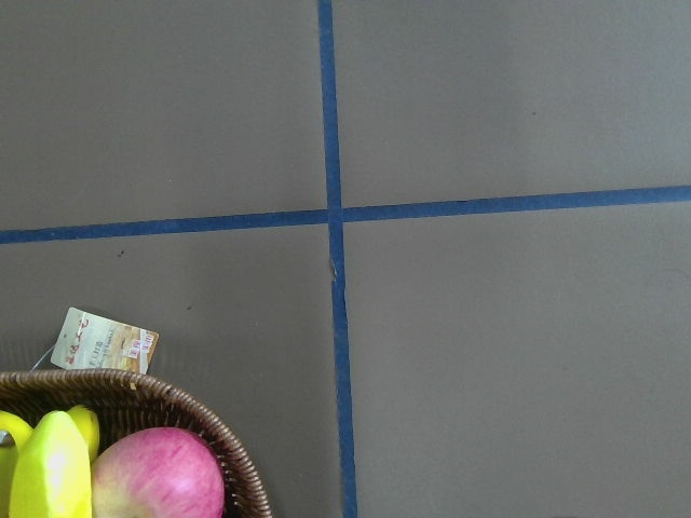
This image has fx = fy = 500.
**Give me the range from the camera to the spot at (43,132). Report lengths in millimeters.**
About 375 millimeters from the camera.

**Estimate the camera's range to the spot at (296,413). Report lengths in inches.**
Maybe 13.9 inches.

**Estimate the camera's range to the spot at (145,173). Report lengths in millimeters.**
Looks like 367 millimeters.

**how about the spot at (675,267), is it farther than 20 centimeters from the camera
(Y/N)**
Y

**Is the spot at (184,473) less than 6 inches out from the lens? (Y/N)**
N

